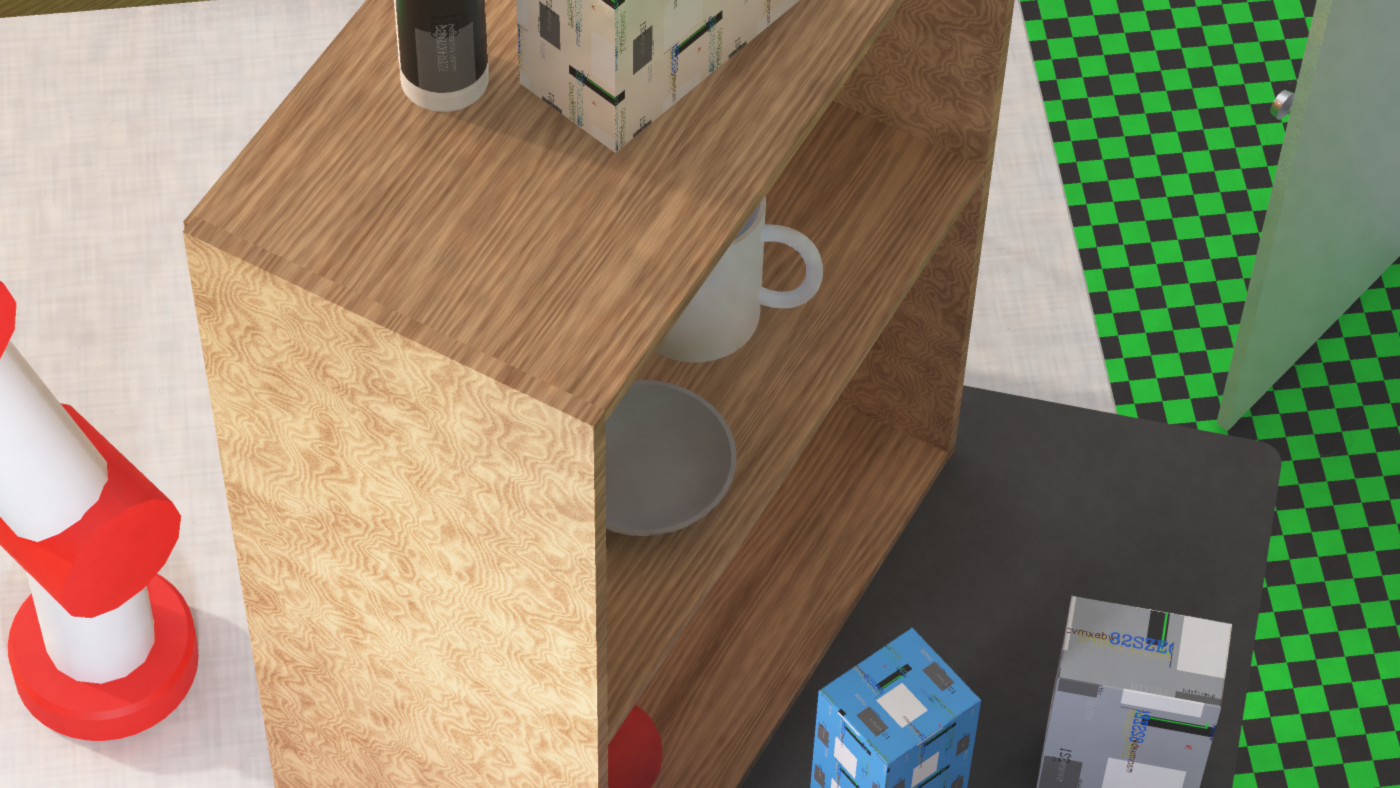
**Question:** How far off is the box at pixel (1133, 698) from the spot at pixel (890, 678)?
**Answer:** Around 0.16 meters, point to point.

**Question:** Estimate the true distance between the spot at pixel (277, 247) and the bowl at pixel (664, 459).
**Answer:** Approximately 0.38 meters.

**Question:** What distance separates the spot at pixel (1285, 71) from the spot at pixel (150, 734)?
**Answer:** I'd say 1.86 meters.

